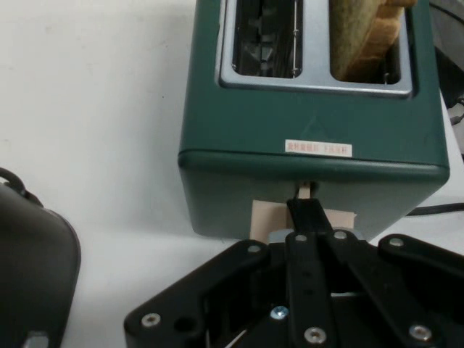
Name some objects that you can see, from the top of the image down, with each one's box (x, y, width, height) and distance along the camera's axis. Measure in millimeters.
- bread slice: [330, 0, 87, 83]; 233 mm
- green toaster: [178, 0, 272, 239]; 205 mm
- black plastic object: [0, 168, 80, 180]; 268 mm
- black plastic object: [125, 199, 339, 149]; 113 mm

